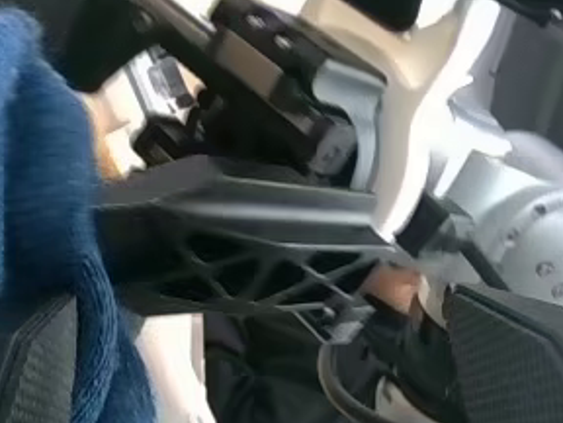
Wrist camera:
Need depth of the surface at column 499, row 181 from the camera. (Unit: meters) Estimated at 0.235m.
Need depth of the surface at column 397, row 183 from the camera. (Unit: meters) Estimated at 0.183m.
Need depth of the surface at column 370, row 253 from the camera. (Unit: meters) Estimated at 0.155m.
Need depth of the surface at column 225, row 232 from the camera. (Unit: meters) Estimated at 0.123m.
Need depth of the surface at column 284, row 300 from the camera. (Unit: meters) Estimated at 0.149m.
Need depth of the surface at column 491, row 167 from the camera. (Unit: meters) Estimated at 0.233m.
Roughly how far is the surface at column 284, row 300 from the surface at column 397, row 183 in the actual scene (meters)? The distance is about 0.049m.
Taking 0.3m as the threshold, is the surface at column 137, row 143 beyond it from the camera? no
